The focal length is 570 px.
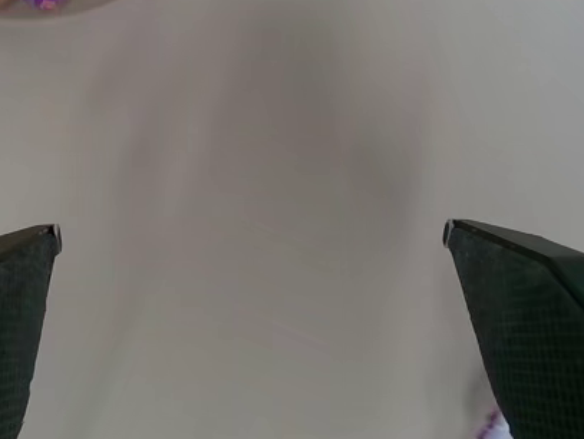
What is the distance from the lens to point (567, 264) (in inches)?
3.11

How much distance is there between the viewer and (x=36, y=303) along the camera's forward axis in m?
0.09

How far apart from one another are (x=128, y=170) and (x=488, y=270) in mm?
139

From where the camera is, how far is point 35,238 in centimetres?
8.8

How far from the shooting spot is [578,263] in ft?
0.26

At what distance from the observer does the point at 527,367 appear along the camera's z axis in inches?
3.25

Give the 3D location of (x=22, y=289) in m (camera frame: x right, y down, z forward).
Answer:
(-0.040, 0.010, 0.082)

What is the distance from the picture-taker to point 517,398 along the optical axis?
85 millimetres

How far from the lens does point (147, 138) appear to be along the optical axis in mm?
206

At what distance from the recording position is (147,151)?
203mm

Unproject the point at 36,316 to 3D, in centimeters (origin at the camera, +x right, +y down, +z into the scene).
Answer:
(-4.1, 1.6, 8.8)

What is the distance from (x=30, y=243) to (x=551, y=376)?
0.251ft

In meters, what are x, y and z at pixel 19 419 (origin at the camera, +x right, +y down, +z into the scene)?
(-0.039, 0.029, 0.079)

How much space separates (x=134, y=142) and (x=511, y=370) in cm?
15.7

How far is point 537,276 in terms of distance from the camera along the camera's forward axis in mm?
80
